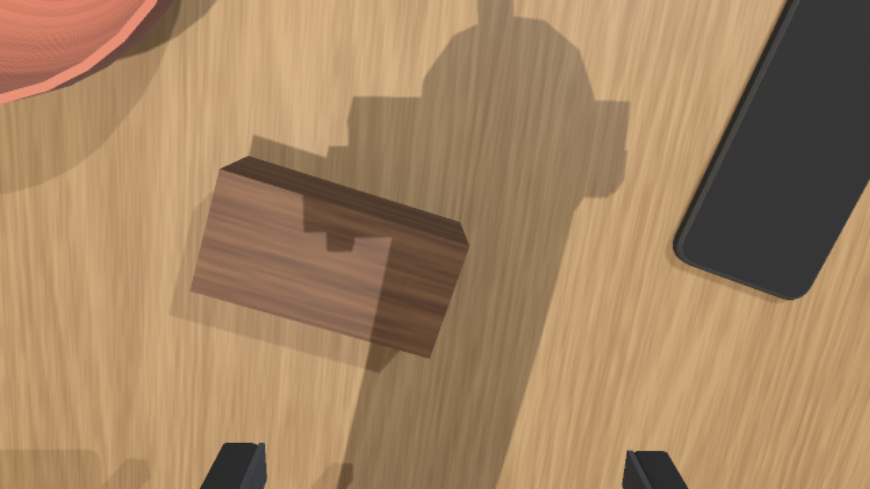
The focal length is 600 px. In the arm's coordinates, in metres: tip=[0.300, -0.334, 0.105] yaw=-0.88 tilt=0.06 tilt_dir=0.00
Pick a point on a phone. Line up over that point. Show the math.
Phone: pixel (789, 155)
Spot straight below the gripper: (428, 295)
Error right in the picture ≈ 0.172 m
Error up in the picture ≈ 0.059 m
Picture right, in the arm's axes = (cos(yaw), sin(yaw)) = (cos(-0.88), sin(-0.88)) = (0.637, -0.771)
Picture up, in the arm's axes = (-sin(yaw), cos(yaw)) = (0.771, 0.637)
Move = error right * picture right + error up * picture up = 0.172 * (0.637, -0.771) + 0.059 * (0.771, 0.637) = (0.155, -0.095) m
New position = tip + move = (0.300, -0.334) + (0.155, -0.095) = (0.455, -0.429) m
Length of the move = sqrt(0.155^2 + (-0.095)^2) = 0.182 m
Lined up already (within 0.02 m)? 0.182 >= 0.02, so no
